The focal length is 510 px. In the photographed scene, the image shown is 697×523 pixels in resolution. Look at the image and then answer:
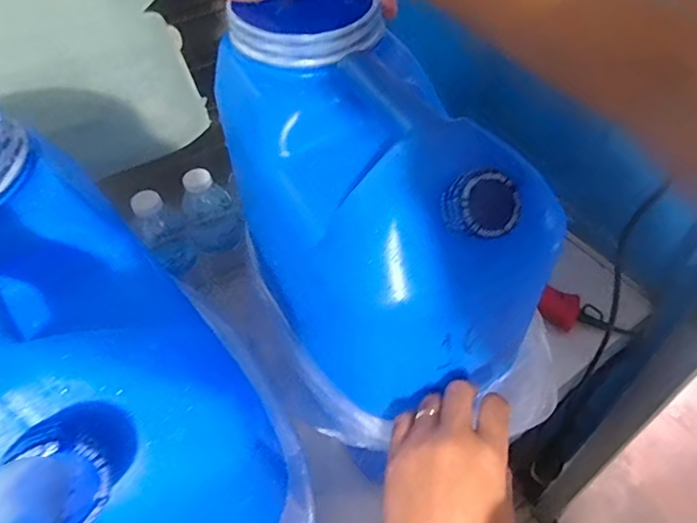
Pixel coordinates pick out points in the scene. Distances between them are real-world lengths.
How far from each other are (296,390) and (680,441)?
144.1 centimetres

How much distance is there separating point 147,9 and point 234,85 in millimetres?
163

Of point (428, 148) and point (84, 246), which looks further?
point (84, 246)

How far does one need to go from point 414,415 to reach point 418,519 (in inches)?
2.74

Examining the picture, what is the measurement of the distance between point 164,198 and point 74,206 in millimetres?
294

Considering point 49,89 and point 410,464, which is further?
point 49,89

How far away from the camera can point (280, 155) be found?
394 mm

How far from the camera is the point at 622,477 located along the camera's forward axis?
1.35 metres

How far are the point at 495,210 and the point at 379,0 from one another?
22.4 cm

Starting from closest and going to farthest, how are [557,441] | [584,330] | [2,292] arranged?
1. [2,292]
2. [584,330]
3. [557,441]

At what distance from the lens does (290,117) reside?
388 millimetres

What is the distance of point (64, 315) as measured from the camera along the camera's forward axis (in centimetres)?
32.4

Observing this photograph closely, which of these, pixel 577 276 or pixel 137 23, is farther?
pixel 577 276

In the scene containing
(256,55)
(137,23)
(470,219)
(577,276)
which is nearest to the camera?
(470,219)

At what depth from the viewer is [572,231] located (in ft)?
2.55

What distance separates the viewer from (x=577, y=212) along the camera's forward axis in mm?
769

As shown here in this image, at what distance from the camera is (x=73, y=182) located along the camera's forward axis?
1.205 ft

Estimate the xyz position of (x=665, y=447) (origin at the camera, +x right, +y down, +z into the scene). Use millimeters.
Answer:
(906, 531, 1416)

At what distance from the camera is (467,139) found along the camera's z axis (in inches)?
12.01

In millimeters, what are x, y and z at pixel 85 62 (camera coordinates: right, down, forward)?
(-252, -192, 511)

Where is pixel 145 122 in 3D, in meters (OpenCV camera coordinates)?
(-0.222, -0.153, 0.579)

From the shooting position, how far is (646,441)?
142.7cm

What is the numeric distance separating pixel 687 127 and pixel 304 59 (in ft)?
0.84
